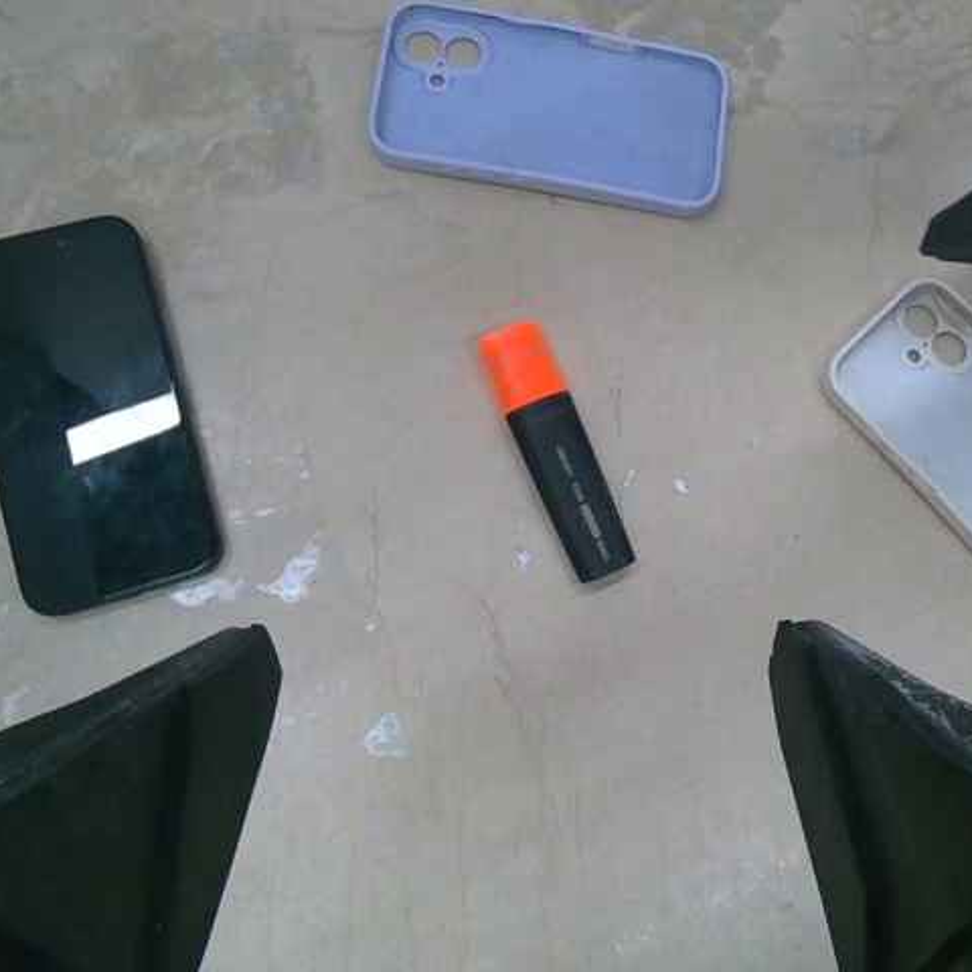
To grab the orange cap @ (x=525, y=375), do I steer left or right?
From what I can see, left.

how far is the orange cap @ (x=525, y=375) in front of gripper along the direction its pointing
About 7.2 in.

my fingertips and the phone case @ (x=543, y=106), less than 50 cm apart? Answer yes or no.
yes

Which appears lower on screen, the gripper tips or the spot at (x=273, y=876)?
The spot at (x=273, y=876) is lower in the image.

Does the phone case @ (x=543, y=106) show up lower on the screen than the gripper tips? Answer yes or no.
No.

